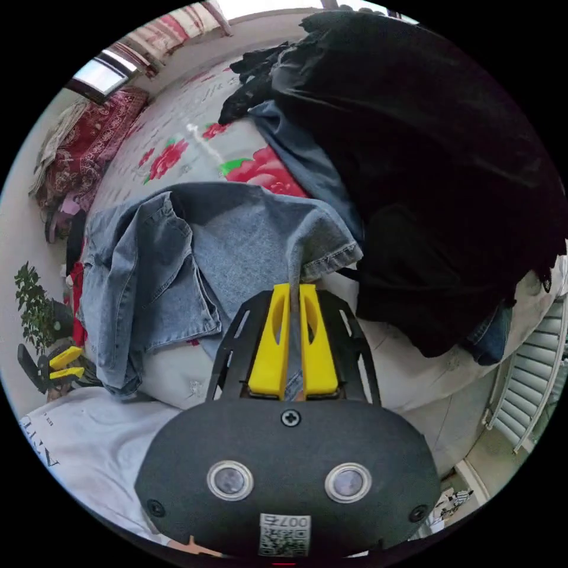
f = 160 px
Between the surface at <209, 358> and the surface at <346, 207>, the one lying at greater depth is the surface at <209, 358>.
Between the surface at <287, 153> and the surface at <368, 211>, the more distant from the lens is the surface at <287, 153>.
The range from the camera to the surface at <148, 385> is 24 centimetres.
Seen from the camera, the surface at <377, 344> lies at a depth of 17 centimetres.
The distance from the camera to the surface at <299, 167> is 19 centimetres.
In the real scene, the surface at <287, 153> and the surface at <209, 358> are separated by 31 centimetres, point to point.
The surface at <346, 207> lies at a distance from the surface at <368, 211> of about 3 centimetres.
